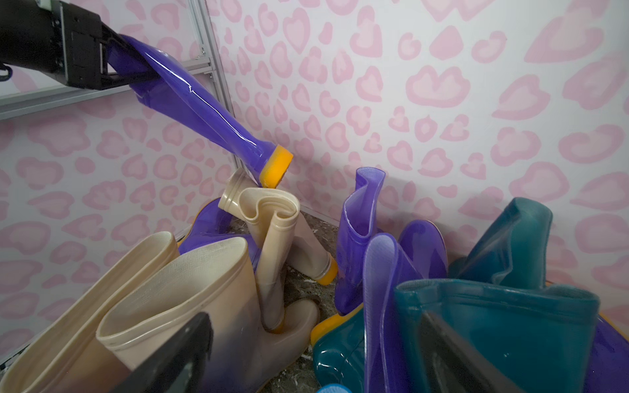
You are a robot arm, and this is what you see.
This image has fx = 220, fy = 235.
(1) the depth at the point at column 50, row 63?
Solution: 0.204 metres
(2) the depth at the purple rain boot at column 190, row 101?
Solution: 0.287 metres
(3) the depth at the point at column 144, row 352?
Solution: 0.208 metres
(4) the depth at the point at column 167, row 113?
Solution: 0.325 metres
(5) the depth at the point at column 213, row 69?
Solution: 0.640 metres
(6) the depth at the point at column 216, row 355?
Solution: 0.254 metres
